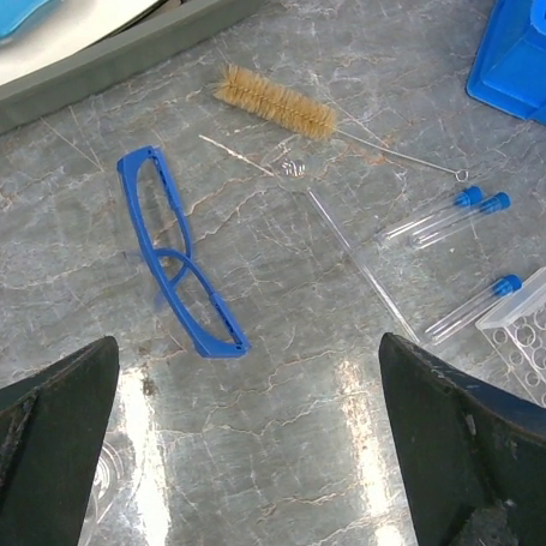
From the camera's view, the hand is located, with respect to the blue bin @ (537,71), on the left.
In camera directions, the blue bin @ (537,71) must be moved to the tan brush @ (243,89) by 20.6 centimeters to the left, 1.0 centimeters down and 0.8 centimeters forward.
